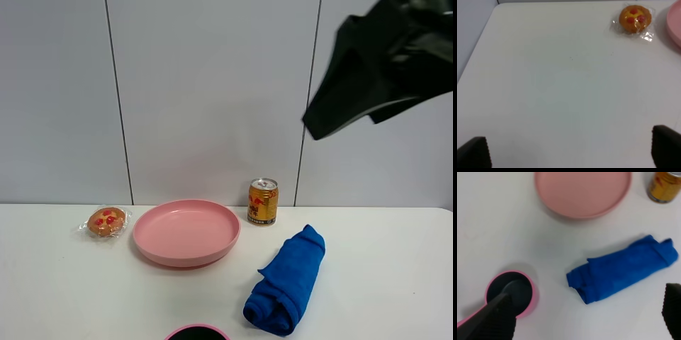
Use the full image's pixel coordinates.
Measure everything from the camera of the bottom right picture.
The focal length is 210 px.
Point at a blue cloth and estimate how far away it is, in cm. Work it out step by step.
Pixel: (621, 271)
Edges: (574, 288), (672, 243)
Span in the image = sqrt((672 - 574)^2 + (288 - 243)^2) = 108 px
Real span ≈ 18.9 cm
Depth = focal length * real span / span in the image = 210 * 18.9 / 108 = 36.7 cm
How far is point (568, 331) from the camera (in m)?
0.39
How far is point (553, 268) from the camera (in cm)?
43.4
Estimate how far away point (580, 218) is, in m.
0.44
